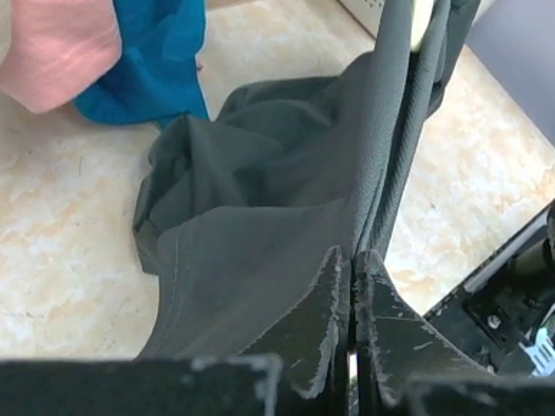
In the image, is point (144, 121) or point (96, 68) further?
point (144, 121)

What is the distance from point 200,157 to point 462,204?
0.338 m

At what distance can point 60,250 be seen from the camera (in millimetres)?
467

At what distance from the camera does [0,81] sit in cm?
32.9

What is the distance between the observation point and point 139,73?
0.511 m

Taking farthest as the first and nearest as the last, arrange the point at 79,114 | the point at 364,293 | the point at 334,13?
the point at 334,13 > the point at 79,114 > the point at 364,293

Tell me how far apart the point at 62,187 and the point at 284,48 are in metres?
0.313

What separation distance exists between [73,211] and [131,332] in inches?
4.42

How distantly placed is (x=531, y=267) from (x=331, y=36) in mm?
377

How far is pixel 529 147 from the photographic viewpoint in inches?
29.83

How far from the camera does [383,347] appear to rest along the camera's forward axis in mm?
84

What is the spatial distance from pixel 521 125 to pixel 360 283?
0.751m

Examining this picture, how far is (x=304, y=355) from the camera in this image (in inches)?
3.25

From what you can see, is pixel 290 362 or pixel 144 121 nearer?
pixel 290 362

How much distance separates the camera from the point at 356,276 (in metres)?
0.125

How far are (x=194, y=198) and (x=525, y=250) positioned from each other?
41.3 centimetres

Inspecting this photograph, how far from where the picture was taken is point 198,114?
572mm

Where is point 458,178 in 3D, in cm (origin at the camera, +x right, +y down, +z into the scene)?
(22.4, -3.6, 67.1)

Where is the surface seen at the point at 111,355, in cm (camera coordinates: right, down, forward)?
(-12.3, 11.0, 44.2)

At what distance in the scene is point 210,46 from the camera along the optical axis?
24.84 inches

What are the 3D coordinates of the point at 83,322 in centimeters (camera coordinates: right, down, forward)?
(-14.4, 8.6, 44.7)

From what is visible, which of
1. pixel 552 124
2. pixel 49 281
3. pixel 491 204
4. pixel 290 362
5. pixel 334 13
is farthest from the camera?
pixel 552 124
